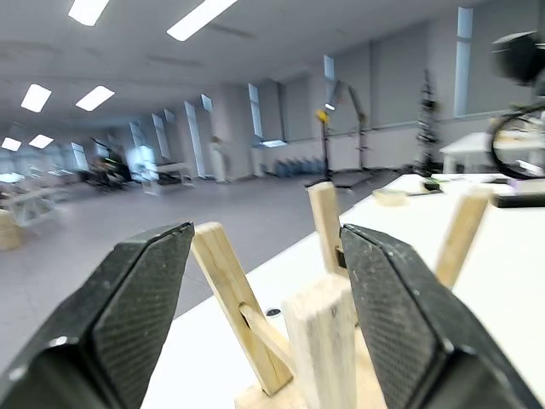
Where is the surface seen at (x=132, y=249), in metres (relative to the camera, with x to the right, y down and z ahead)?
(-0.037, 0.008, 0.069)

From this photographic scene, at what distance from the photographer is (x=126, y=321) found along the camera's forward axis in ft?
0.193

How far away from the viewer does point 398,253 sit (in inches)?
2.68

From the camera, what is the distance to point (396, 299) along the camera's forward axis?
0.060 meters

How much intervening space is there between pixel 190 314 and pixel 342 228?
1.442 feet

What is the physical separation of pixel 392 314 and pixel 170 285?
0.208 feet

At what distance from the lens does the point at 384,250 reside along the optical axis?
69mm

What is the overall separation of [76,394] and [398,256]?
76 mm

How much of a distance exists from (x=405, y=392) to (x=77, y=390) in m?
0.067

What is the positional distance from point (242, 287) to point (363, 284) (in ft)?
0.472

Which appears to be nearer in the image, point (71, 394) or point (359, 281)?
point (71, 394)

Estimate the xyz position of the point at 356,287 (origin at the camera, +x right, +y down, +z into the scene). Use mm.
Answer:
(28, 23, 85)

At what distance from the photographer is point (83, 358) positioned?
1.90 inches

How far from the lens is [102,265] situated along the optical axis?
0.064 meters

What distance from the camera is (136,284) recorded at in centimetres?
6.3

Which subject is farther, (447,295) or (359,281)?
(359,281)

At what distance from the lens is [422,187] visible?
96.8cm

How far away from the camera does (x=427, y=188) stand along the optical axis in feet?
3.087

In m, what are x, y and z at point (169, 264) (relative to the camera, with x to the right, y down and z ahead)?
(-0.032, 0.015, 0.081)
